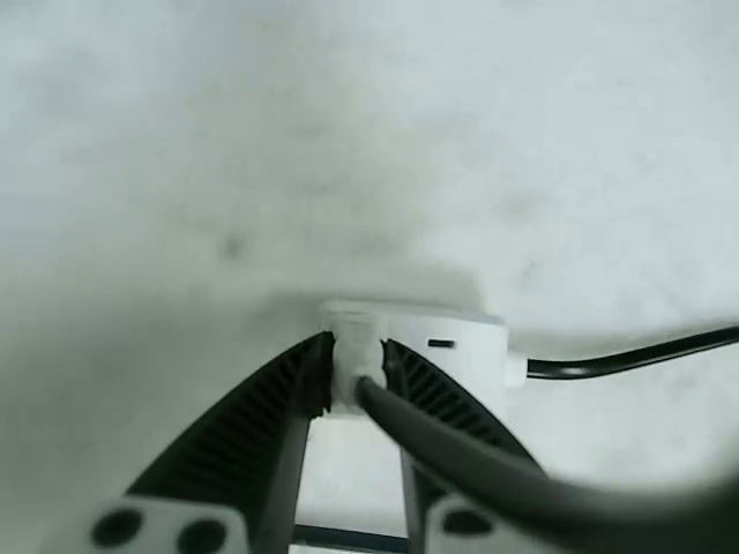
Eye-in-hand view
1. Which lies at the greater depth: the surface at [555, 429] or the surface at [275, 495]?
the surface at [555, 429]
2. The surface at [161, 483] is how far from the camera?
0.09 m
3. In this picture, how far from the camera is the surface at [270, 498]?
0.08 m
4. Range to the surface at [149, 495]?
0.08 m
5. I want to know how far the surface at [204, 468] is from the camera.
0.09 m
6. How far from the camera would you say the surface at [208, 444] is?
0.10 m
